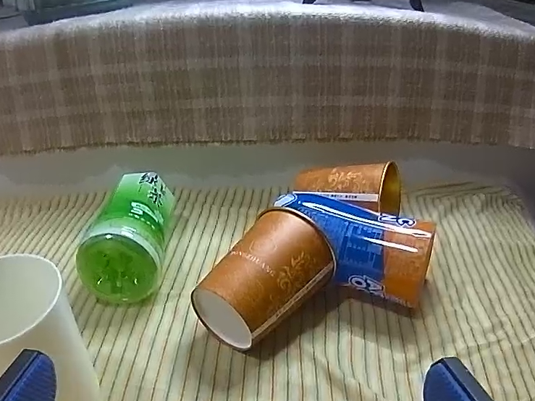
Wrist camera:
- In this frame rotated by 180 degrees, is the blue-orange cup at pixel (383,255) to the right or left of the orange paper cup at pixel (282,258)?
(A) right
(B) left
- B
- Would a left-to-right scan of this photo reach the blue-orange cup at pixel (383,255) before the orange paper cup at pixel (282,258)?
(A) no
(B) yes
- A
